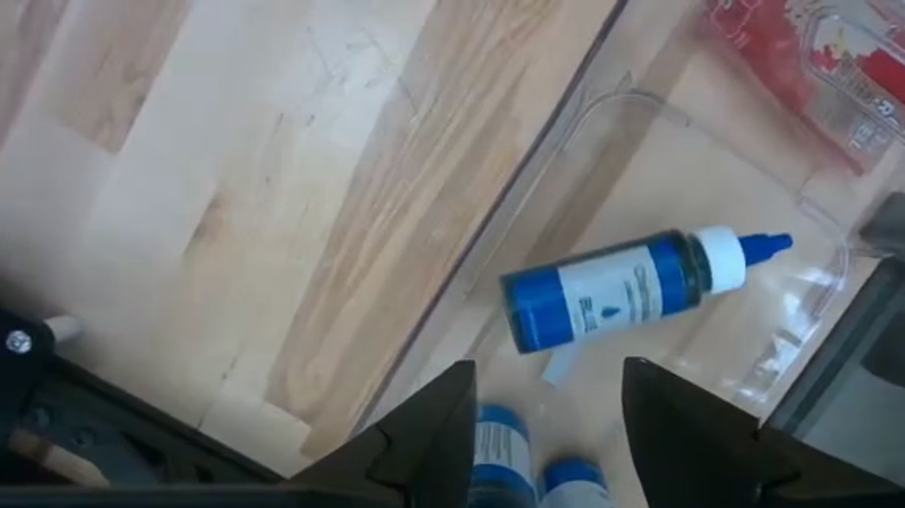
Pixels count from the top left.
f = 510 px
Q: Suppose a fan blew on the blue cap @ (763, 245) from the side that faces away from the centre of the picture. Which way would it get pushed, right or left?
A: left
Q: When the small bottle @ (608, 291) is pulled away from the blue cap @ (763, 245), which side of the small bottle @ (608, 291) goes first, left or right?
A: left
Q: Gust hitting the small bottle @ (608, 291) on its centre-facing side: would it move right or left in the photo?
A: right
